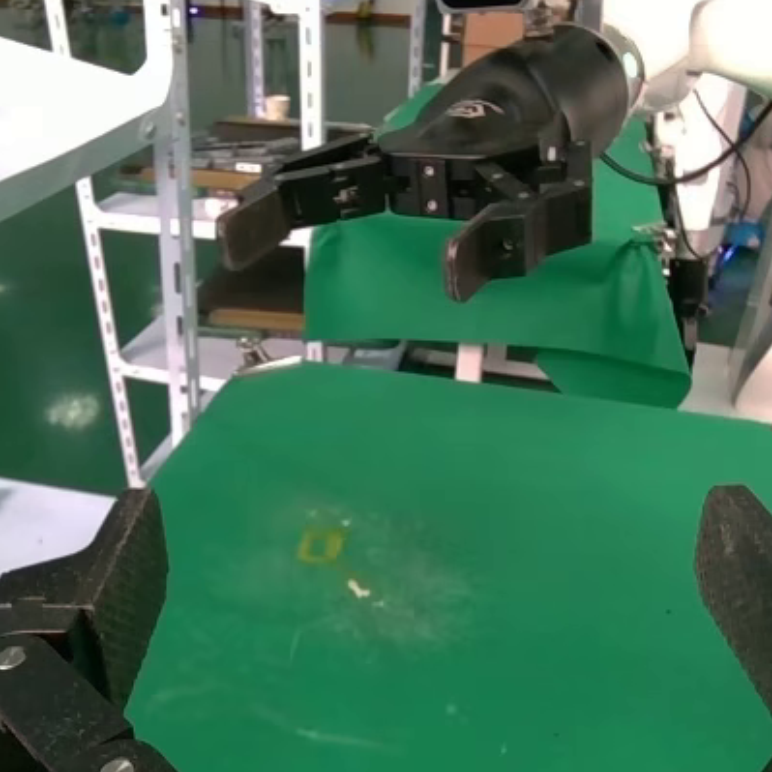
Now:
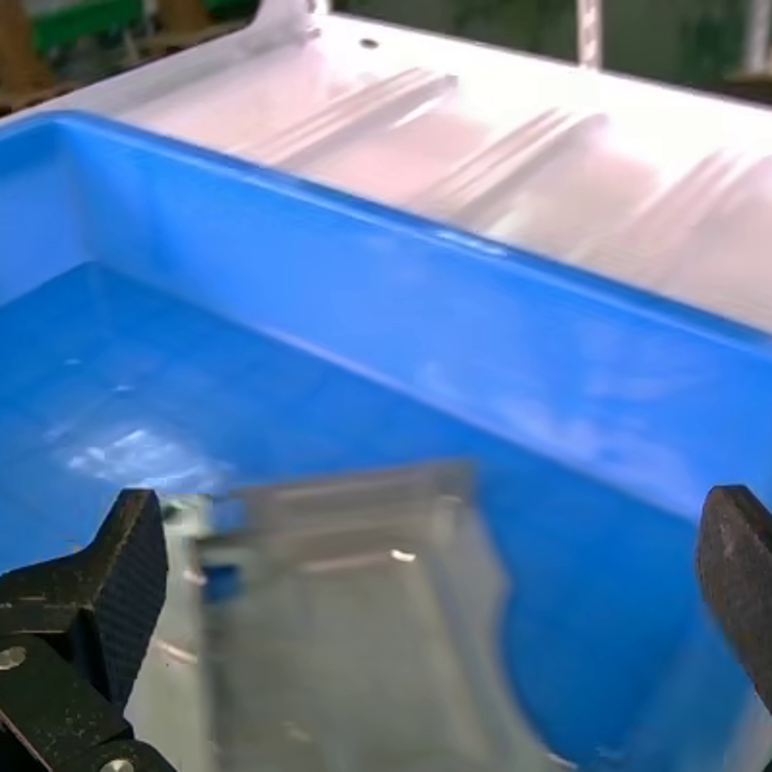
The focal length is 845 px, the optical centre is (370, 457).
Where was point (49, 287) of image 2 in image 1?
out of view
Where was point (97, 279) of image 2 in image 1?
out of view
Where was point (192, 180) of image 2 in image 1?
out of view
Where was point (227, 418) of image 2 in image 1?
out of view
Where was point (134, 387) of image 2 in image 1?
out of view
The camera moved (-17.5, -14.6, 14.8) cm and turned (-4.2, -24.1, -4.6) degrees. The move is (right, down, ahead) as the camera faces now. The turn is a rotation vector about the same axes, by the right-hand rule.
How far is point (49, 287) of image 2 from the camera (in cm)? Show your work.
Match in image 1: out of view, so can't triangulate
Depth ~ 38.4 cm
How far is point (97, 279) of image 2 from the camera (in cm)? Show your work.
Match in image 1: out of view, so can't triangulate
Depth ~ 39.0 cm
